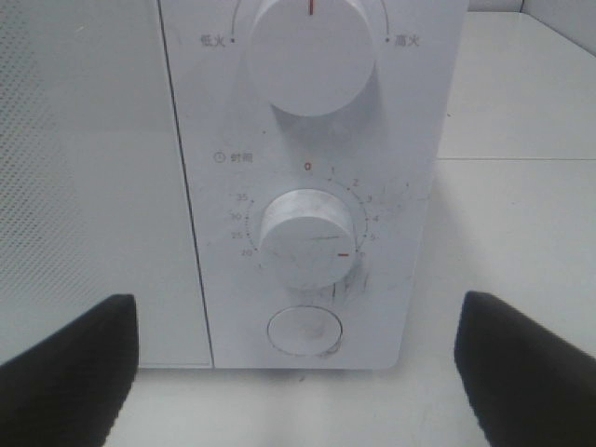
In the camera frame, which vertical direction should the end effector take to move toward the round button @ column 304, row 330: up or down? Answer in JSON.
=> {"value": "down"}
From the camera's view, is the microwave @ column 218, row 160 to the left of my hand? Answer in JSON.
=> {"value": true}
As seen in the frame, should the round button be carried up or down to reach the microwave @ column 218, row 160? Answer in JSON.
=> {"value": "up"}
